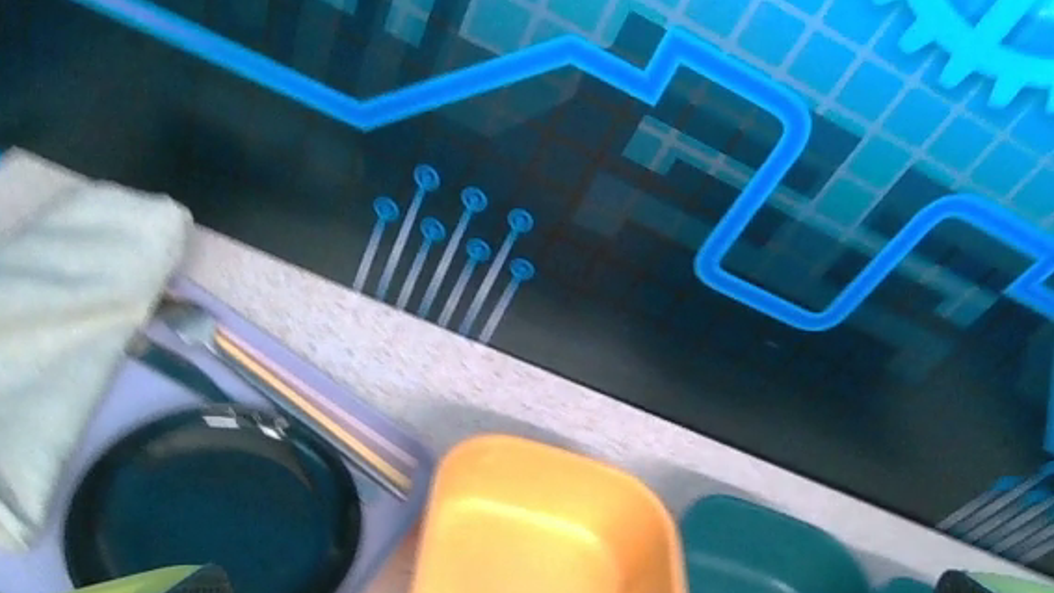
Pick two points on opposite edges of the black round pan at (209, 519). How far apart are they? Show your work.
Real span ≈ 14.6 cm
Edge pixels: (90, 468), (353, 561)
Span in the image = √((353 - 90)² + (561 - 468)²) = 279 px
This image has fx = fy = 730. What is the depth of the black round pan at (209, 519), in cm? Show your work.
Depth = focal length · real span / span in the image = 730 · 14.6 / 279 = 38.2 cm
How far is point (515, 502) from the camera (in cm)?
49.6
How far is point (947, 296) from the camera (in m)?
0.549
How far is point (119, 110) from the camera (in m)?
0.504
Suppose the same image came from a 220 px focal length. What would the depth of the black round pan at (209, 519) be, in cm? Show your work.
Depth = focal length · real span / span in the image = 220 · 14.6 / 279 = 11.5 cm
